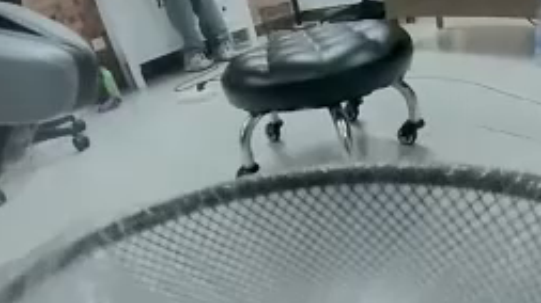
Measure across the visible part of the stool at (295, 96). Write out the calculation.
Real span: about 24.3 cm
Opposite edges: (238, 107), (400, 77)
Span in the image = sqrt((400 - 238)^2 + (107 - 77)^2) = 165 px
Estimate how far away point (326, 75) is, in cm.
41.1
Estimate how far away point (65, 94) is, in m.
0.09
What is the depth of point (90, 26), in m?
2.03
